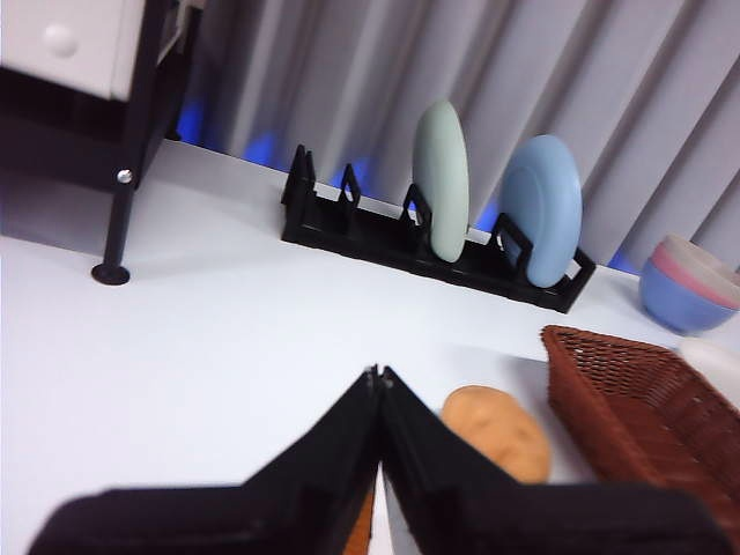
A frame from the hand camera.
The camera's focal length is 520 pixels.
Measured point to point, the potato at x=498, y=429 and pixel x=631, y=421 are 228 mm apart.
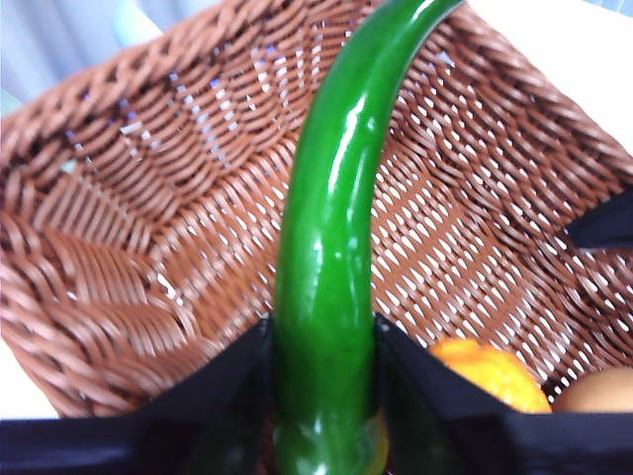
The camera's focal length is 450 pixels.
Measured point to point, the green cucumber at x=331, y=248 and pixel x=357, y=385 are 31 mm apart.
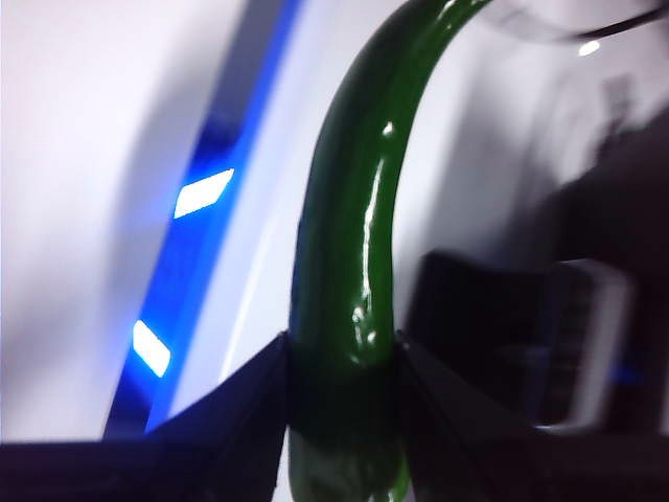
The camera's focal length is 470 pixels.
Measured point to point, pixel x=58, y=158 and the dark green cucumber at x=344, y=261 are 132 mm apart.
